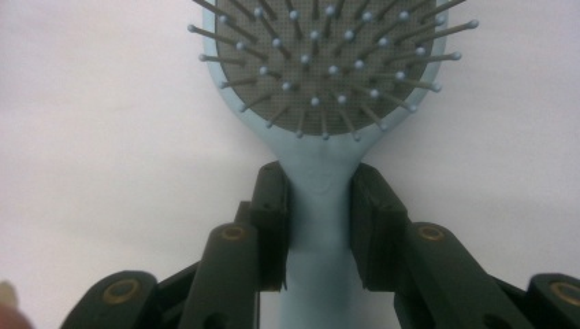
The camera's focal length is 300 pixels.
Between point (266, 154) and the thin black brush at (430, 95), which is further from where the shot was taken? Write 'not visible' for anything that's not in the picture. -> not visible
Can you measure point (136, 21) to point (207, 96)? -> 4.9 centimetres.
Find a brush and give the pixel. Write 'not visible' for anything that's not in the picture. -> (328, 62)
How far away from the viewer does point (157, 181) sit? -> 13.4 centimetres.
